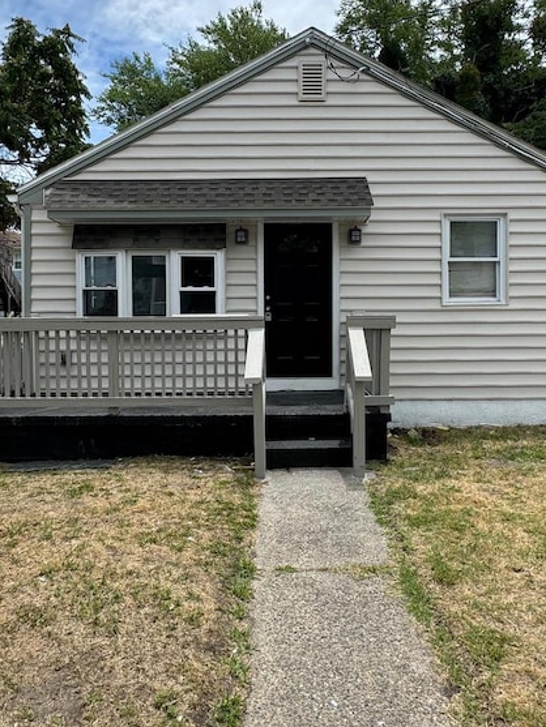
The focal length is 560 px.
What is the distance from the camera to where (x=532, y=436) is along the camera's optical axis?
7.02m

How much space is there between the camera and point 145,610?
307 centimetres

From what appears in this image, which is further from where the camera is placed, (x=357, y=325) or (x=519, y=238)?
(x=519, y=238)

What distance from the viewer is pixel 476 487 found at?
512 cm

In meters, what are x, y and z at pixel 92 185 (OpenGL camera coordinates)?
(-2.35, 2.32, -7.20)

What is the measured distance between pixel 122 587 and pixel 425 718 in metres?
1.80

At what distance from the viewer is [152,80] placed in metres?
26.8

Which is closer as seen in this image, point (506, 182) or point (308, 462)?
point (308, 462)

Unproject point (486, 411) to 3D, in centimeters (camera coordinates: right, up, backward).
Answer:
(286, -63, -755)

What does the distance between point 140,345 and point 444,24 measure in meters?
22.1

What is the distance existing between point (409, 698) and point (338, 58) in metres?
7.37

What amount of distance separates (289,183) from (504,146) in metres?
2.89

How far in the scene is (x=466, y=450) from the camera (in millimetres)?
6405

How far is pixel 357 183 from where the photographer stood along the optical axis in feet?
23.5

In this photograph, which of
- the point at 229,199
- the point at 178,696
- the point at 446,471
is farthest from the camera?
the point at 229,199

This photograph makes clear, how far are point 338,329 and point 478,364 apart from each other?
1.94 meters

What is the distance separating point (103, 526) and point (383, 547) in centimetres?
204

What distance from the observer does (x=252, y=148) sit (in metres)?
7.41

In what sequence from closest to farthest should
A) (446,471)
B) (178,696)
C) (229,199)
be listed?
(178,696), (446,471), (229,199)

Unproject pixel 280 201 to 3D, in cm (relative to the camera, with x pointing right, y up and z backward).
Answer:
(9, 200, -682)

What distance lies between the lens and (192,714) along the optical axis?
2.30 meters

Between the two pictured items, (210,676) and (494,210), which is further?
(494,210)

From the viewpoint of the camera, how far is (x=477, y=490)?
16.5 feet
